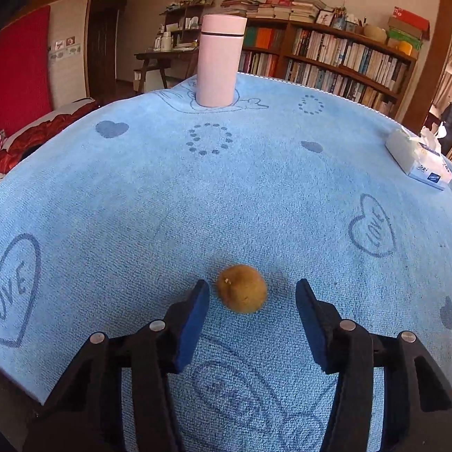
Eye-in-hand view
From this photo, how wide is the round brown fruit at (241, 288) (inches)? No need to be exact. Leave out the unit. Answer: 1
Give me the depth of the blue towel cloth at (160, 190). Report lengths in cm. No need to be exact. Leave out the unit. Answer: 15
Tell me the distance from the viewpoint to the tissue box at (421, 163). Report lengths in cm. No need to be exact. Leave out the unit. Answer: 25
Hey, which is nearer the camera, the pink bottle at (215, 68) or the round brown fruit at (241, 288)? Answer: round brown fruit
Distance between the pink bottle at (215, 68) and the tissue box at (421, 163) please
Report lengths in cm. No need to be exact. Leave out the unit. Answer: 35
